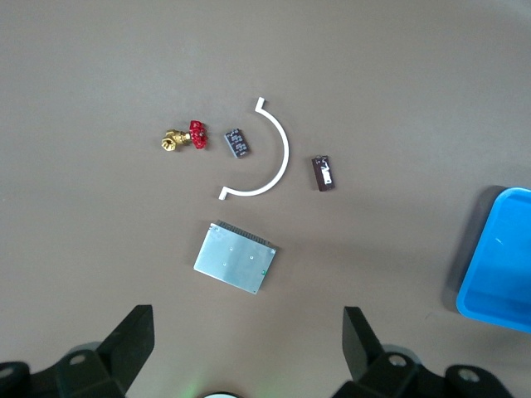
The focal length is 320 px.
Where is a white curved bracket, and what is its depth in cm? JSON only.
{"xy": [286, 151], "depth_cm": 58.1}
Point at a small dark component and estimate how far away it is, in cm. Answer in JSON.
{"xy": [239, 143], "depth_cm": 57.5}
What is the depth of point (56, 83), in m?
0.587
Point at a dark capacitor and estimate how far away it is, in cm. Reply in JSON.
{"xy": [324, 172], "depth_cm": 58.3}
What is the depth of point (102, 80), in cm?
58.4
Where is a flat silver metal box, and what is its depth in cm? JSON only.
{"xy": [236, 258], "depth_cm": 60.1}
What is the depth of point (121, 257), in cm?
64.5
